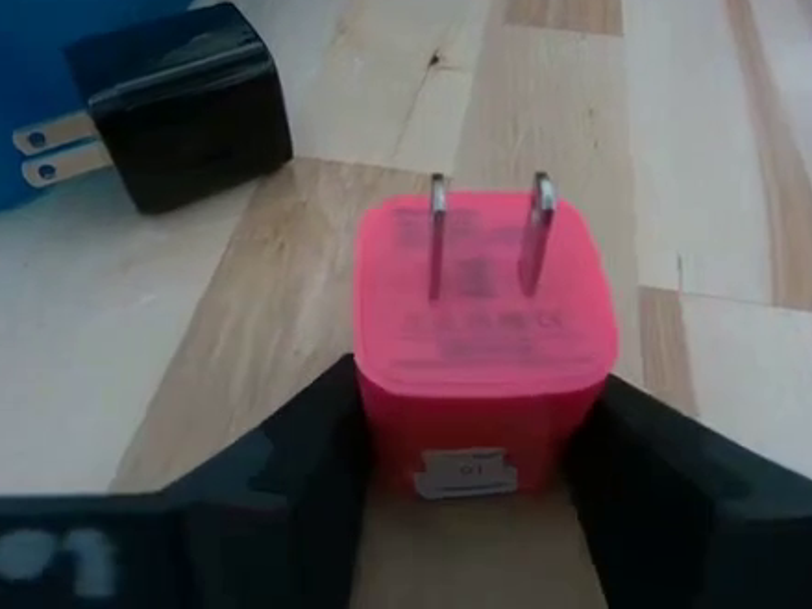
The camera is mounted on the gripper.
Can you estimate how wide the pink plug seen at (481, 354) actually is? Around 1.3 in
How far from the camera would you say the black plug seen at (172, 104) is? Around 4.8 in
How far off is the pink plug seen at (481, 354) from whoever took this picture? Around 2.9 in
